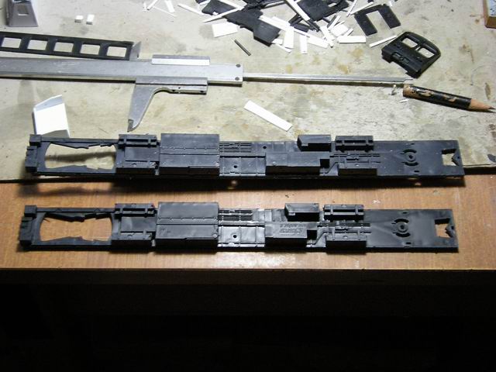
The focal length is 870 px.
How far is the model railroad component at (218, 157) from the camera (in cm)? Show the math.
Edge pixels: (25, 155), (462, 157)
Physical size ≈ 28.1 cm
Size in pixels = sqrt((462 - 25)^2 + (157 - 155)^2) = 437 px
Depth = focal length * physical size / size in pixels = 870 * 28.1 / 437 = 55.9 cm
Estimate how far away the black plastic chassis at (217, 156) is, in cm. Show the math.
Edge pixels: (27, 153), (460, 158)
Physical size ≈ 27.8 cm
Size in pixels = sqrt((460 - 27)^2 + (158 - 153)^2) = 433 px
Depth = focal length * physical size / size in pixels = 870 * 27.8 / 433 = 55.9 cm
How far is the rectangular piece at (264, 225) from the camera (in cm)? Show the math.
Edge pixels: (21, 222), (456, 227)
Physical size ≈ 27.1 cm
Size in pixels = sqrt((456 - 21)^2 + (227 - 222)^2) = 435 px
Depth = focal length * physical size / size in pixels = 870 * 27.1 / 435 = 54.2 cm
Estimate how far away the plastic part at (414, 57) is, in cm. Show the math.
Edge pixels: (391, 40), (430, 66)
Physical size ≈ 3.3 cm
Size in pixels = sqrt((430 - 391)^2 + (66 - 40)^2) = 47 px
Depth = focal length * physical size / size in pixels = 870 * 3.3 / 47 = 61.1 cm
